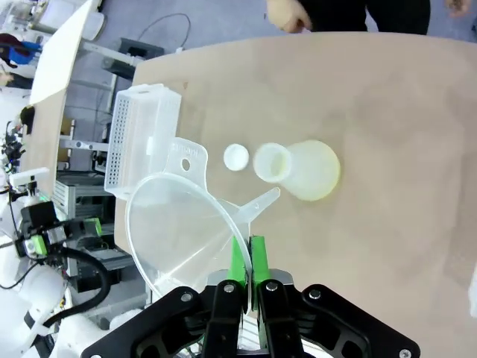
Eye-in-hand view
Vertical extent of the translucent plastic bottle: 164 mm
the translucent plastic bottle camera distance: 348 mm
